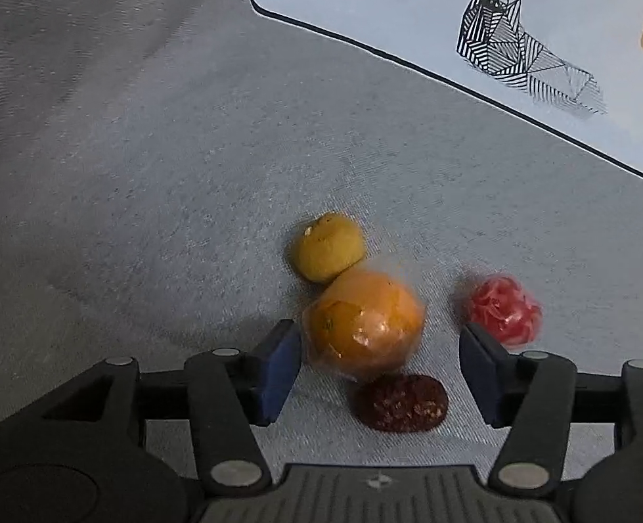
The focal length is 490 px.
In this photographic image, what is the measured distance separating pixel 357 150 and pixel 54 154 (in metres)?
0.145

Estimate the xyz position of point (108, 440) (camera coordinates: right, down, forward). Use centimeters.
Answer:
(-3.5, 2.9, 7.0)

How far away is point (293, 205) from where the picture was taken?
0.215 metres

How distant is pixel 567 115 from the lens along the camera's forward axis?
11.74 inches

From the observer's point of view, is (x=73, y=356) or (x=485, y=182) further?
(x=485, y=182)

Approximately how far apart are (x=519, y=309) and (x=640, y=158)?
21.2cm

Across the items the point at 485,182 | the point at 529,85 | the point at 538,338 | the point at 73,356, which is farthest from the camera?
the point at 529,85

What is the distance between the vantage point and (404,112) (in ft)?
0.856

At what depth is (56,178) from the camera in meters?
0.182

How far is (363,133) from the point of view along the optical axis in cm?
24.6

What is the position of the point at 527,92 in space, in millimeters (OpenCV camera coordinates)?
(140, -114, 298)

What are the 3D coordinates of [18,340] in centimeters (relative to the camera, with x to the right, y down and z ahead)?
(-11.4, 3.1, 15.6)

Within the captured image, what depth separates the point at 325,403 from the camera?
17.6 cm

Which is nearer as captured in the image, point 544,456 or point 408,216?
point 544,456

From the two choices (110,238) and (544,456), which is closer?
(544,456)

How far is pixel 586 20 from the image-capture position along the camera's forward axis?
1.013 feet

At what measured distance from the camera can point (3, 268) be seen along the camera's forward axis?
16.1cm

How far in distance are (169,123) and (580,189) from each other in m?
0.238

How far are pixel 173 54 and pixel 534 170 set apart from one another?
213 millimetres

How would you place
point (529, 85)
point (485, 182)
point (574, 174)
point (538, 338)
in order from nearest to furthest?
point (538, 338), point (485, 182), point (574, 174), point (529, 85)

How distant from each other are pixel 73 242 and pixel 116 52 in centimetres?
9.0

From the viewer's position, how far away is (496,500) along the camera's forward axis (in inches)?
2.23

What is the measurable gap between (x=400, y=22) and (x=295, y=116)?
4.93 inches
